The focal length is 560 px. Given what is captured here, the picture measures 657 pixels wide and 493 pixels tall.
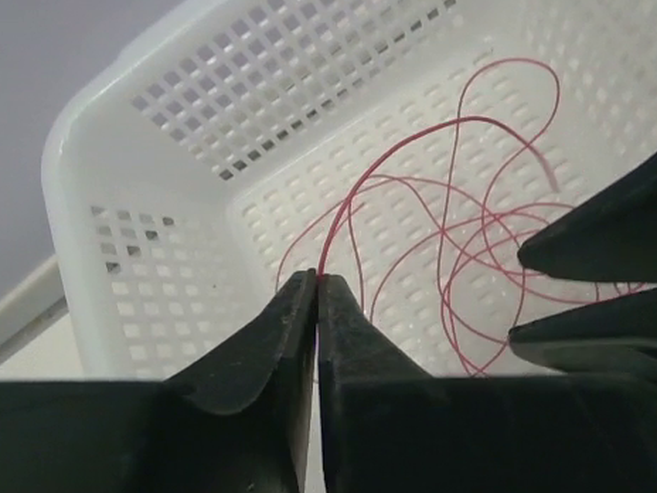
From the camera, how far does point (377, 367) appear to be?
0.08m

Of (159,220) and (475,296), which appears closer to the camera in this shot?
(475,296)

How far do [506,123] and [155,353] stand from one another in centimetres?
20.1

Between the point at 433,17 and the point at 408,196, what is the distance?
9.3cm

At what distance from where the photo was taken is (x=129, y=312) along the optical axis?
243mm

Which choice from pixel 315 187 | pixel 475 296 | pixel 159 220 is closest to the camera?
pixel 475 296

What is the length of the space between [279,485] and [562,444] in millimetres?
39

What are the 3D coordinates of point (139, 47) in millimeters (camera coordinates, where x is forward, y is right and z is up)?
(253, -87, 92)

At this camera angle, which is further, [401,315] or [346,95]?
[346,95]

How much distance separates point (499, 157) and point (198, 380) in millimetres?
233

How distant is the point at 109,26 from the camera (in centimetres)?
26.6

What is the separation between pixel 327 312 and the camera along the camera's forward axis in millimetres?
111

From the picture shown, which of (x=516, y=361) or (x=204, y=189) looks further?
(x=204, y=189)

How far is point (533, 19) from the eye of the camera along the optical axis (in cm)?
25.6

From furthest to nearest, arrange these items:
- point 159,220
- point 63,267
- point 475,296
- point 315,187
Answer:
1. point 315,187
2. point 159,220
3. point 475,296
4. point 63,267

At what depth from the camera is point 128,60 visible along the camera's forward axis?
25.4cm

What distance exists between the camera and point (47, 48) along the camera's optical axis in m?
0.26

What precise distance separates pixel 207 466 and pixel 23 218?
35.9cm

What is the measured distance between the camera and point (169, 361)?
24.4 centimetres

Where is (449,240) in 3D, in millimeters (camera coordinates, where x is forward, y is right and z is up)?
(278, 61, 3)

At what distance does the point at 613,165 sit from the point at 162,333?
219 millimetres

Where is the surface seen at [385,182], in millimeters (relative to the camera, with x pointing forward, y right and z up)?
(297, 31, 35)

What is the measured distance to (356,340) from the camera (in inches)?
3.78
